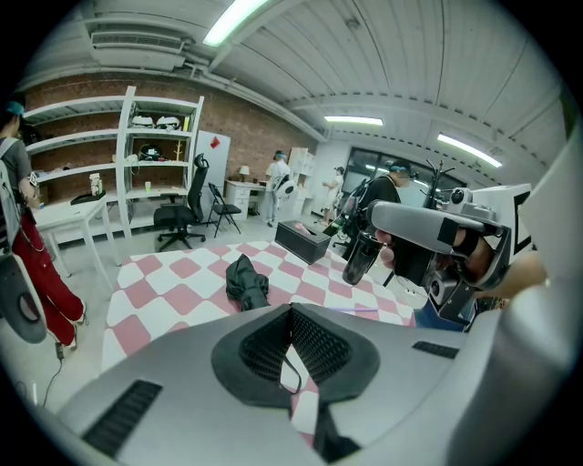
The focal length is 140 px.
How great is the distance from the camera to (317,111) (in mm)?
2747

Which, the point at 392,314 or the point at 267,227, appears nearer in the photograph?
the point at 392,314

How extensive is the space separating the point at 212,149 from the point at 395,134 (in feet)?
13.454

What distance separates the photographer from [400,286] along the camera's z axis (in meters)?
1.940

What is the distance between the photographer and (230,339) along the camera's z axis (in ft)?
0.210

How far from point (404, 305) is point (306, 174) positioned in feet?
13.795

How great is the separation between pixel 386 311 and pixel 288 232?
1.505 feet

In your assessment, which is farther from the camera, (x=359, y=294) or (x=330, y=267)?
(x=330, y=267)

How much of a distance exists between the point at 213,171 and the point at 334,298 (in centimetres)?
243.4

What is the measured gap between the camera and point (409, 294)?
1765 mm

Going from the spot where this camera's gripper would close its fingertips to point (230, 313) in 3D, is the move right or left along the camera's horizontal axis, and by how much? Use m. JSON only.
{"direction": "left", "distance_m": 0.142}

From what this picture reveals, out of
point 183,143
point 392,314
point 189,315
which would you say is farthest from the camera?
point 183,143

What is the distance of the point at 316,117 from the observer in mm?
3096

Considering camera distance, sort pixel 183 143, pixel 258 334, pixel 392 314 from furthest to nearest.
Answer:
pixel 183 143
pixel 392 314
pixel 258 334

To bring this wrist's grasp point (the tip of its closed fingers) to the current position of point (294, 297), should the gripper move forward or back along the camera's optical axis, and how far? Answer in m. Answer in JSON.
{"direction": "forward", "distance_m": 0.249}

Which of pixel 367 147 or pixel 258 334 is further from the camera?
pixel 367 147

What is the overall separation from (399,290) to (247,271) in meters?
2.541

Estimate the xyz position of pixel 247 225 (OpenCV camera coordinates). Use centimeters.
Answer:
(-88.0, -18.9, 266.8)

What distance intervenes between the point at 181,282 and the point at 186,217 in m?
1.429

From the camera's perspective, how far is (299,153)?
11.261 ft

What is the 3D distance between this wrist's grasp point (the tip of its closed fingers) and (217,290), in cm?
29.3

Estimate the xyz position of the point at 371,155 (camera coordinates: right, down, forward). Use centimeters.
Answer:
(245.4, -245.9, 355.2)

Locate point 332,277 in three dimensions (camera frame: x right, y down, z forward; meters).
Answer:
(0.147, 0.155, 0.478)

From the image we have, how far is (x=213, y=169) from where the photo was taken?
6.376ft

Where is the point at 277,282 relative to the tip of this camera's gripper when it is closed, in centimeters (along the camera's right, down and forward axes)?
(-5.0, 9.0, 28.6)

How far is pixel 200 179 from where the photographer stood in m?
1.333

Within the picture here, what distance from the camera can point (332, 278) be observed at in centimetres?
46.9
